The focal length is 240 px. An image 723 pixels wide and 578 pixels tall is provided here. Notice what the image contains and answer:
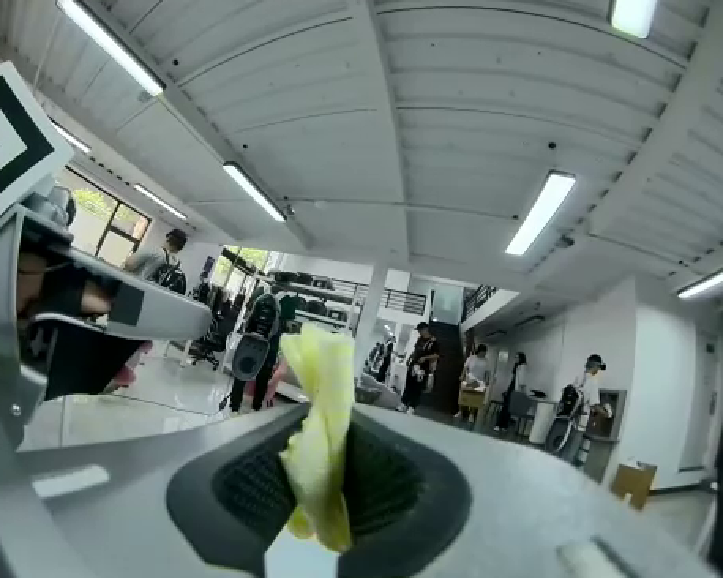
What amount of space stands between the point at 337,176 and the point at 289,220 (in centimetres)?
144.4

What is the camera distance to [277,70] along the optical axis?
1.361m

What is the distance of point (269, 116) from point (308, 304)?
2667 millimetres

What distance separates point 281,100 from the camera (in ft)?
5.377

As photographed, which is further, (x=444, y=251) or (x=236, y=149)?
(x=444, y=251)

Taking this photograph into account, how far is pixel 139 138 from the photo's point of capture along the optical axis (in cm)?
207.5

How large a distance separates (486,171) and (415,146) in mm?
685

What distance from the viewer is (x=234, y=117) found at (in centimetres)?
184.7

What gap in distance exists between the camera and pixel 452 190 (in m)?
2.321

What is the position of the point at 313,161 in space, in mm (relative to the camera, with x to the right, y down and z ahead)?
(-495, -1386, 2362)

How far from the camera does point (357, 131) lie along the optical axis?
6.195ft

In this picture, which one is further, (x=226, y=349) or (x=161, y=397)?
(x=226, y=349)

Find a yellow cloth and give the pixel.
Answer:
[321, 425]

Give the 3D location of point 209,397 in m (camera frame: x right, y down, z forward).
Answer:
(-1.778, 1.313, 2.340)

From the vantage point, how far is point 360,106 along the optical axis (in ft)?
5.339

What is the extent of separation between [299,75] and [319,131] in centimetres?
57.7

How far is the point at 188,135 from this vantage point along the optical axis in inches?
81.07

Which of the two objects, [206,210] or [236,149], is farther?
[206,210]
